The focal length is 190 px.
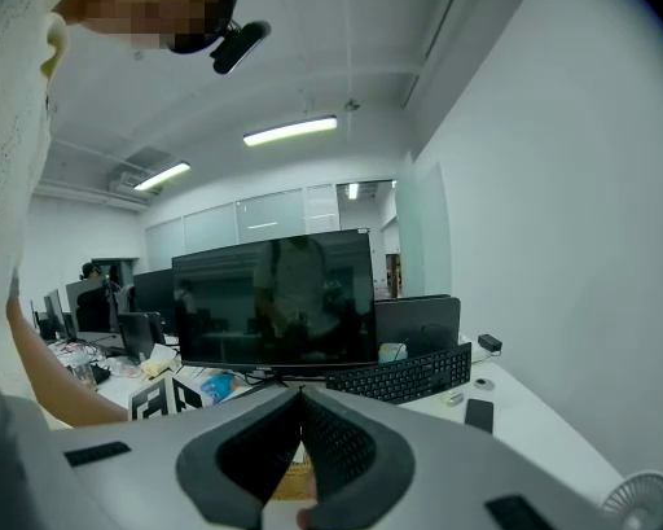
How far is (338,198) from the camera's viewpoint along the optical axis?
2.980m

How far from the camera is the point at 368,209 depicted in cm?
321.4

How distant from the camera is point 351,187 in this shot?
119.45 inches

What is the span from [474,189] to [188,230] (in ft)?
13.302

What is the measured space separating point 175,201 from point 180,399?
416.8cm

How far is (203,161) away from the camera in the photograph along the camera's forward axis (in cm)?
287.1

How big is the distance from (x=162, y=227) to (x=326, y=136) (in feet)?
11.186

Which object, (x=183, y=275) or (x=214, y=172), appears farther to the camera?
(x=214, y=172)

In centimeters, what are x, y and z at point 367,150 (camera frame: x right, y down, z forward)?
(57.0, -174.9, 284.5)

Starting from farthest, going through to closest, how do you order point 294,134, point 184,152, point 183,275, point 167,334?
point 184,152 > point 294,134 > point 167,334 > point 183,275

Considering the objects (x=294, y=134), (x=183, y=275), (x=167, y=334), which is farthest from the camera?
(x=294, y=134)

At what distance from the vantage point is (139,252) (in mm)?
2971

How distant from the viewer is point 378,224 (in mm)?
3232

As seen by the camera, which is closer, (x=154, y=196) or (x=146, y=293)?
(x=146, y=293)

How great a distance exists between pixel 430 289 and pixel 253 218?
2.776 m

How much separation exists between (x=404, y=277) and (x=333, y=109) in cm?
269.3

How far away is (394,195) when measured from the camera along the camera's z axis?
9.715ft

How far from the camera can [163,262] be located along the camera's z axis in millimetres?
2988

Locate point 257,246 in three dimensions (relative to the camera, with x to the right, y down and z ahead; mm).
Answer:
(-200, -52, 506)

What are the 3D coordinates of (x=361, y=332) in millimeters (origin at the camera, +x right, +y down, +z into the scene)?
(79, 168, 475)

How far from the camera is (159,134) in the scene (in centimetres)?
205.2

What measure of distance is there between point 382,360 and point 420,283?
2.365 m
